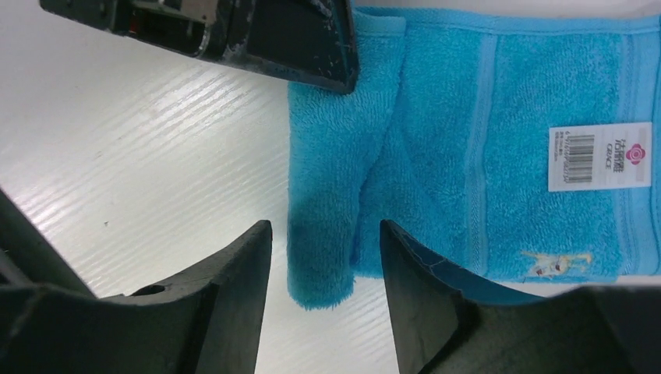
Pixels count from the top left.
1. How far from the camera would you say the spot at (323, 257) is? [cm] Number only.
15.4
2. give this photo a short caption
robot grippers handling a blue towel
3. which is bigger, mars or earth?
earth
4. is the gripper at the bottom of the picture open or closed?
open
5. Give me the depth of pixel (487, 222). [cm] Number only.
16.2
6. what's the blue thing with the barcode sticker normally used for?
it's a towel, normally used for drying hands or wiping things.
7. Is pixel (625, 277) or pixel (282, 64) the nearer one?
pixel (282, 64)
